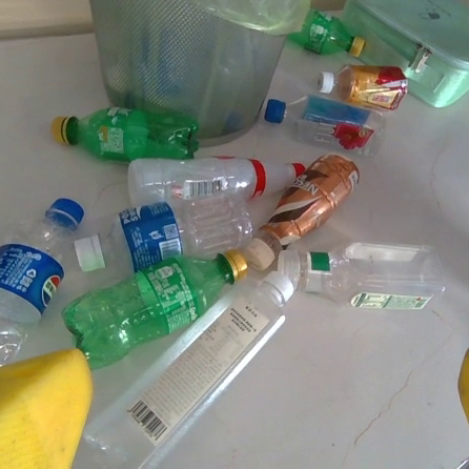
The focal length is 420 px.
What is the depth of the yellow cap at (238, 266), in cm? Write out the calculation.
True size ~ 2.8 cm
Edge pixels: (231, 250), (243, 277)
Size in pixels = sqrt((243 - 231)**2 + (277 - 250)**2) = 30 px
Distance = focal length * true size / size in pixels = 420 * 2.8 / 30 = 39.2 cm
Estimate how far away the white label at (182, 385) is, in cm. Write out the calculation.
True size ~ 12.0 cm
Edge pixels: (142, 428), (255, 309)
Size in pixels = sqrt((255 - 142)**2 + (428 - 309)**2) = 164 px
Distance = focal length * true size / size in pixels = 420 * 12.0 / 164 = 30.7 cm
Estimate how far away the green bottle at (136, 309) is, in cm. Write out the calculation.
True size ~ 15.7 cm
Edge pixels: (75, 340), (243, 257)
Size in pixels = sqrt((243 - 75)**2 + (340 - 257)**2) = 187 px
Distance = focal length * true size / size in pixels = 420 * 15.7 / 187 = 35.3 cm
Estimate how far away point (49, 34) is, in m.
0.62
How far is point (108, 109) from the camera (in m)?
0.45
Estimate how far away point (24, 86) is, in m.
0.52
